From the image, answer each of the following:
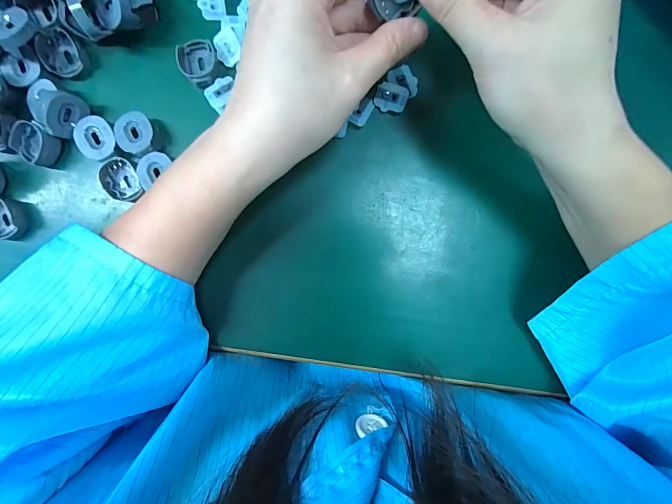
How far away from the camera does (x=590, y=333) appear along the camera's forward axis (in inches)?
8.23

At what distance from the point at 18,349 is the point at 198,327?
8.8 centimetres

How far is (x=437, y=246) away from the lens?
26.5 cm

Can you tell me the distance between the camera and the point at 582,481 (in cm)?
16.4

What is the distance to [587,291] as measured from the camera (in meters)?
0.195

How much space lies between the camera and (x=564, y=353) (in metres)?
0.224

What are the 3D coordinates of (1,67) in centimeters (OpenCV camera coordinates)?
(-21.7, -12.0, 22.6)

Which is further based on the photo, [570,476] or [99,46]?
[99,46]

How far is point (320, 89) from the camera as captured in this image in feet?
0.520

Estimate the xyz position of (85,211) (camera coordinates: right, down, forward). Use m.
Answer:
(-0.177, -0.029, 0.246)

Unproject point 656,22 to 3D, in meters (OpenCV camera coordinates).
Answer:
(0.226, -0.162, 0.246)

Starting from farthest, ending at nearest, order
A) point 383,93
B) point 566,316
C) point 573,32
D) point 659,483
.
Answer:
point 383,93
point 566,316
point 659,483
point 573,32

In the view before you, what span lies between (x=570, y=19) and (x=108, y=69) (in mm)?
277

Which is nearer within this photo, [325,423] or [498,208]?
[325,423]

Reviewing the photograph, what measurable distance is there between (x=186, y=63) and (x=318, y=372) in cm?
24.3

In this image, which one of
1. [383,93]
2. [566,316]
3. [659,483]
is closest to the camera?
[659,483]

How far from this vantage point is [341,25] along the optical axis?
0.189 meters

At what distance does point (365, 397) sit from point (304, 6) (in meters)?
0.218

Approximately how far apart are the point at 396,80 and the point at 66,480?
0.954ft

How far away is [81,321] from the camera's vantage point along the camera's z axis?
17.0 centimetres

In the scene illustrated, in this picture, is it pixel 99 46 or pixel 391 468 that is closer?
pixel 391 468

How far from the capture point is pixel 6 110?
23.8 centimetres

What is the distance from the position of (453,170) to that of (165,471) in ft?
0.819
